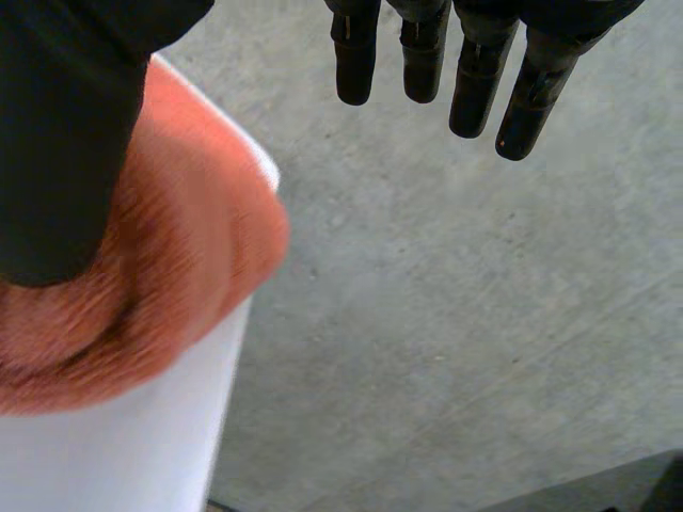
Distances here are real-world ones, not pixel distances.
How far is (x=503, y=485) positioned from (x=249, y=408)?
0.589 metres

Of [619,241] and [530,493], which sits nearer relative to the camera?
[619,241]

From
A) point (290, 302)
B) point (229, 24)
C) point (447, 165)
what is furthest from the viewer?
point (290, 302)

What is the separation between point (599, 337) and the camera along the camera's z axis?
704 millimetres

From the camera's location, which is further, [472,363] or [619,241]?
[472,363]

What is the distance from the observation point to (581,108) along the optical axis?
1.689 feet

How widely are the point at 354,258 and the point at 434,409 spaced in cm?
36.3

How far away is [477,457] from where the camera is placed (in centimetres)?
85.5

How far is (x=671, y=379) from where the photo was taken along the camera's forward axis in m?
0.759

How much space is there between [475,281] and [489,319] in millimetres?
83

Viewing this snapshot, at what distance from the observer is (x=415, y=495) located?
0.919 m

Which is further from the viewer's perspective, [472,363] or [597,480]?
[597,480]

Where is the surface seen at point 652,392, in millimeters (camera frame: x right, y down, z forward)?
(586, 260, 775)

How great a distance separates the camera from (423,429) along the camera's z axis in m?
0.804

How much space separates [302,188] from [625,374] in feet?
2.206

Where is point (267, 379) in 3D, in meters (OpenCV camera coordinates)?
(-0.121, 0.218, 0.722)

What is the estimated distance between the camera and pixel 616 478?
0.908 m

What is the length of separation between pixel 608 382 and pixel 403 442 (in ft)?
1.291

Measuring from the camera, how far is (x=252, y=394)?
740mm

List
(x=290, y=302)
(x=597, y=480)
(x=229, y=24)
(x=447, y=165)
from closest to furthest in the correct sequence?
(x=229, y=24) → (x=447, y=165) → (x=290, y=302) → (x=597, y=480)

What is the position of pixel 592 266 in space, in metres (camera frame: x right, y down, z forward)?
(0.385, 0.020, 0.630)

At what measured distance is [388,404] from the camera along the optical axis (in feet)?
2.511

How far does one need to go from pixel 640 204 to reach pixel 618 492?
729 mm
